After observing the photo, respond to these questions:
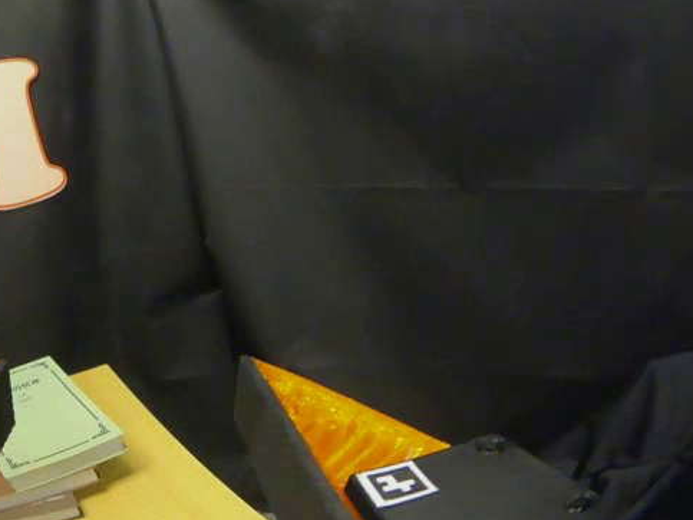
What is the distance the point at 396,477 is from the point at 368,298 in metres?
0.69

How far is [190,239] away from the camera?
86.1cm

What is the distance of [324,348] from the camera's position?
834 millimetres

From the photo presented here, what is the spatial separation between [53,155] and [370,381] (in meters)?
0.76

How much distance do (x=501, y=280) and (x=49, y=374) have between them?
706 millimetres

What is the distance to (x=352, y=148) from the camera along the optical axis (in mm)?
700

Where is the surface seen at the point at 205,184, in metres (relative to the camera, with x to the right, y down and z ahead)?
(-0.252, -0.154, 0.788)

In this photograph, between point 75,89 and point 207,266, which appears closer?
point 75,89

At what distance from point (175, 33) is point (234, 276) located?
52.2 cm

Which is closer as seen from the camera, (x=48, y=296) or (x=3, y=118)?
(x=3, y=118)

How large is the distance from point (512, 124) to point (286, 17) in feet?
1.32

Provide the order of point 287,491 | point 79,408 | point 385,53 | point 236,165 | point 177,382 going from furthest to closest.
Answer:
point 177,382 → point 236,165 → point 385,53 → point 79,408 → point 287,491

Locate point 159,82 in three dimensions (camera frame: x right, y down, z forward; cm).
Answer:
(-33.2, -37.7, 74.6)

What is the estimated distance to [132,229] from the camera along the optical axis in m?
0.82

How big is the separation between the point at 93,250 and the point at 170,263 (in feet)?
0.53

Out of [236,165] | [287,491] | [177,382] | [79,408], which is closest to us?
[287,491]

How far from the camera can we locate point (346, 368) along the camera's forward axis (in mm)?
835

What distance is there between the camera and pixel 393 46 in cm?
62.2

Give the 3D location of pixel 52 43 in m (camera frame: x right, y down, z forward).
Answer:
(-0.521, -0.465, 0.637)

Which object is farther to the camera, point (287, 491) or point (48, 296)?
point (48, 296)

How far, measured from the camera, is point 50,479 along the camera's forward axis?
0.43 m

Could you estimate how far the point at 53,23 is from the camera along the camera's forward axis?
628mm

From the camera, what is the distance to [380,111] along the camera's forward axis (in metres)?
0.67
